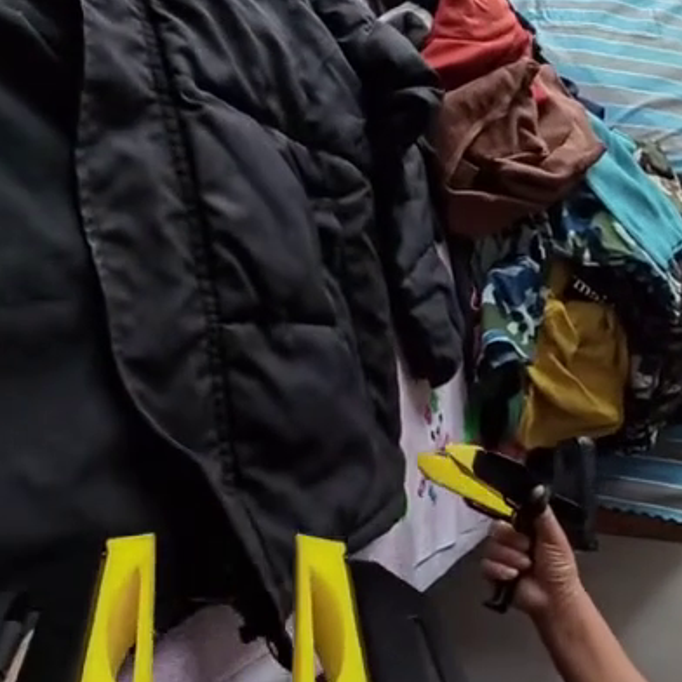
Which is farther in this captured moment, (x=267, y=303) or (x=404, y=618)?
(x=267, y=303)

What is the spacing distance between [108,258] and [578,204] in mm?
818

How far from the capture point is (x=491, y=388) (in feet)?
2.567

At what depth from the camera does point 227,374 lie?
234 millimetres

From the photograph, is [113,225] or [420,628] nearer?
[420,628]

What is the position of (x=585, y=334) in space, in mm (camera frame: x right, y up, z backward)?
(419, 40, -840)

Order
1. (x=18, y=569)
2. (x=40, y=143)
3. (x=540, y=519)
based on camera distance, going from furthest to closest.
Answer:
(x=540, y=519)
(x=40, y=143)
(x=18, y=569)

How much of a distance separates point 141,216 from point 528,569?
0.409m

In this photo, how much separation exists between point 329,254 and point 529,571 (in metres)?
0.316

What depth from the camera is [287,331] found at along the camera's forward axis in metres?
0.276

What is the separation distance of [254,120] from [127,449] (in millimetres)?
220

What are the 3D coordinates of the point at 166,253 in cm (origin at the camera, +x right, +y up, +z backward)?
(-7.3, 4.2, -21.3)

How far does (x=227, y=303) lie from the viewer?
0.240 m

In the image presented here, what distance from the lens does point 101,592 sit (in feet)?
0.261

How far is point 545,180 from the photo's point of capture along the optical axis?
71.1 centimetres

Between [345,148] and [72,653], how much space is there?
1.255ft

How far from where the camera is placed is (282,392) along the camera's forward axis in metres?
0.263

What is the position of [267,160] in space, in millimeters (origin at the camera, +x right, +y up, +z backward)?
(-35, 102, -279)

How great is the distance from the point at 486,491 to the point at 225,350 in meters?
0.284

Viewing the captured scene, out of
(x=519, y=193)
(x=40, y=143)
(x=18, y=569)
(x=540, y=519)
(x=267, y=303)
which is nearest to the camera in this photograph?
(x=18, y=569)

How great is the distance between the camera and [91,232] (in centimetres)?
18.6

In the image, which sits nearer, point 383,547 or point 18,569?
point 18,569

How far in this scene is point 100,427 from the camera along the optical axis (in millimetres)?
172
